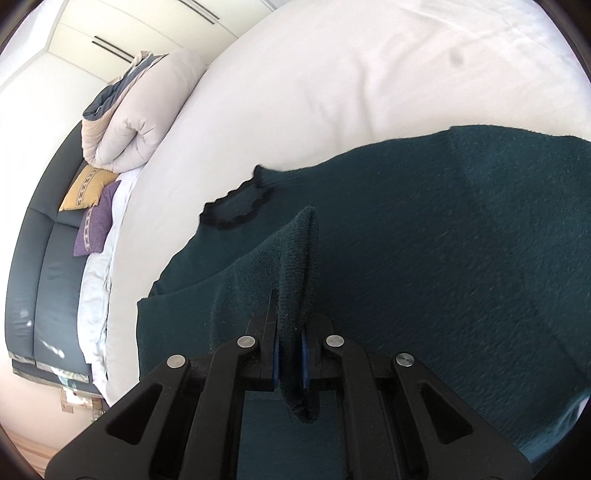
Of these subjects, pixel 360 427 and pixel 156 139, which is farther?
pixel 156 139

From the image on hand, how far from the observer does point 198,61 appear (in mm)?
905

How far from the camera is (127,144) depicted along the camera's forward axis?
34.60 inches

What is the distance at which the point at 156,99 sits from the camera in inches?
29.64

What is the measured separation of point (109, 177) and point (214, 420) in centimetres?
155.2

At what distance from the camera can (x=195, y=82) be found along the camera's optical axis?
92.1 cm

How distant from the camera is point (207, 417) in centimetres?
4.5

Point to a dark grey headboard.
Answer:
[40,258]

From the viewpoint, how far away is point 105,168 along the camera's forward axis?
3.334 ft

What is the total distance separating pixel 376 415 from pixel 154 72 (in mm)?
1332

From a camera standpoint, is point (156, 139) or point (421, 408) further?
point (156, 139)

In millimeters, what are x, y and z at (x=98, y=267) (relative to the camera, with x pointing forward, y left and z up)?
(889, 1051, -121)

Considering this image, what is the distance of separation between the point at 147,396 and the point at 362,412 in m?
0.064

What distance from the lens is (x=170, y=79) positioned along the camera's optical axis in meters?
0.782

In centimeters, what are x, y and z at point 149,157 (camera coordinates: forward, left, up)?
(92.2, 72.8, 43.8)

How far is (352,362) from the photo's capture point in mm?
70

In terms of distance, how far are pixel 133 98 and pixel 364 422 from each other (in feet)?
4.008
